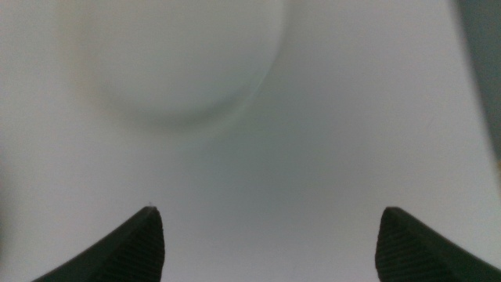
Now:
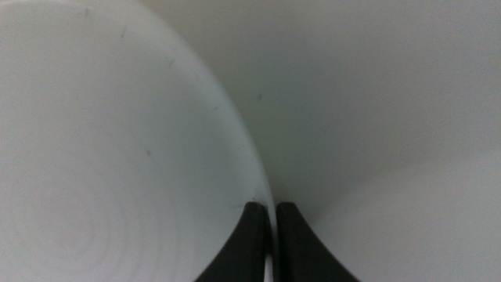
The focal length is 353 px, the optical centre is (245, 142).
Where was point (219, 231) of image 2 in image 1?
[235, 30]
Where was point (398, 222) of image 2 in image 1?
[311, 16]
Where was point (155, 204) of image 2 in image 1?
[205, 20]
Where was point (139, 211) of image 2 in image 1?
[197, 24]
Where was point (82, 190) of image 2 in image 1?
[169, 16]
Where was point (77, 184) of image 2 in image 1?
[167, 13]
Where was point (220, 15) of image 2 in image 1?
out of view
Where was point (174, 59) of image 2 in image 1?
out of view
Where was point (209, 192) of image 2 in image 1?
[231, 11]
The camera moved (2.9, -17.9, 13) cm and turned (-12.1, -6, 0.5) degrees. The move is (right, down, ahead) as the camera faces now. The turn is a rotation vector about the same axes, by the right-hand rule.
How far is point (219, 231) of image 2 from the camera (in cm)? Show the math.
In image 1: (235, 30)
Lens distortion: small
With the camera's turn undone = (235, 30) rotated by (12.1, 6, -0.5) degrees = (272, -60)
Disparity in y = -60 - 231 = -291 px
Pixels from centre = -60 - 142 = -202 px
Depth = (focal length * move down - pixels from centre * move ahead) / disparity = (353 * (-17.9) - (-202) * 13) / (-291) = (-6318.7 - (-2626)) / (-291) = -3692.7 / (-291) = 12.7 cm
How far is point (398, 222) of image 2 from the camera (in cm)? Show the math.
In image 1: (311, 16)
Lens distortion: small
With the camera's turn undone = (311, 16) rotated by (12.1, 6, -0.5) degrees = (358, -82)
Disparity in y = -82 - 222 = -304 px
Pixels from centre = -82 - 142 = -224 px
Depth = (focal length * move down - pixels from centre * move ahead) / disparity = (353 * (-17.9) - (-224) * 13) / (-304) = (-6318.7 - (-2912)) / (-304) = -3406.7 / (-304) = 11.2 cm
